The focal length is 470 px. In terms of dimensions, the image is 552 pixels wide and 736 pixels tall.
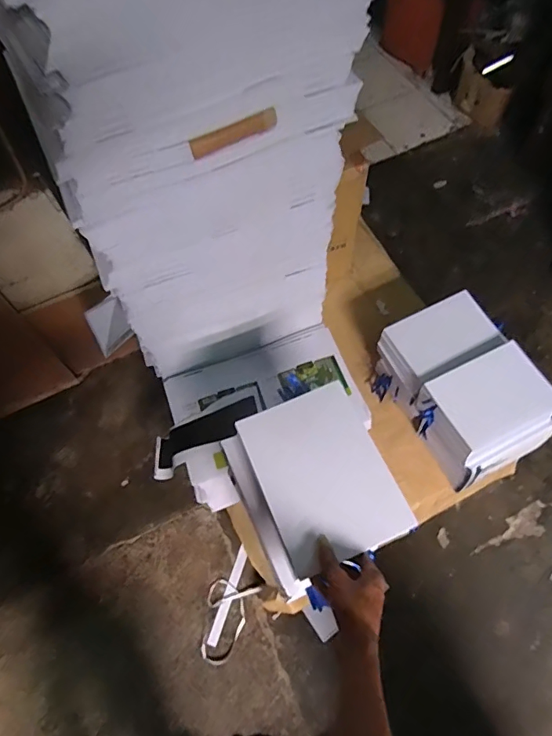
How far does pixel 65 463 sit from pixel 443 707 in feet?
3.75

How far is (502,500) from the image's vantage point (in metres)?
1.24

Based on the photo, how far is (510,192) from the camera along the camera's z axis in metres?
1.76

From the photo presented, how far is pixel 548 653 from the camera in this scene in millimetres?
1094

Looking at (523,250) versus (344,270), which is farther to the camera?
(523,250)

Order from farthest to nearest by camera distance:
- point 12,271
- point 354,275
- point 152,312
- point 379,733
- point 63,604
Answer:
point 354,275, point 63,604, point 12,271, point 152,312, point 379,733

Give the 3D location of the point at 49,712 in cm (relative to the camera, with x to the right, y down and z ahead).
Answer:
(-52.4, 79.4, 108.1)

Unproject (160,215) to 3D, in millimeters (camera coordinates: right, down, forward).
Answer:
(-163, -214, 658)

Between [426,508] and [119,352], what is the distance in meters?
1.02

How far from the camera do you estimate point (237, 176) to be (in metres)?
0.66

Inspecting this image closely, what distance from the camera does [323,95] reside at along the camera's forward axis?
616mm

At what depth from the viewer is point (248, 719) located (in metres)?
1.05

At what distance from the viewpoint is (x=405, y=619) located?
112.9 cm

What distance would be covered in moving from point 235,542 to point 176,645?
0.27 meters

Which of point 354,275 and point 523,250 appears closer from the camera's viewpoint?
point 354,275

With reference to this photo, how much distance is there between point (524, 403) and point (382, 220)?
0.94 meters

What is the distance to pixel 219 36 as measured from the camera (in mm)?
519

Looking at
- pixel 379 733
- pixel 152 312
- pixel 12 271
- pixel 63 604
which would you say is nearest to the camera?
pixel 379 733

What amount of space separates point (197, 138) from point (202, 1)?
5.48 inches

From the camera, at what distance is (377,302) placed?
1.36 m

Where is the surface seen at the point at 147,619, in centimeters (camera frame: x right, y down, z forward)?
(-31.6, 62.0, 115.5)

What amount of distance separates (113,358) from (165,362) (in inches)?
21.31
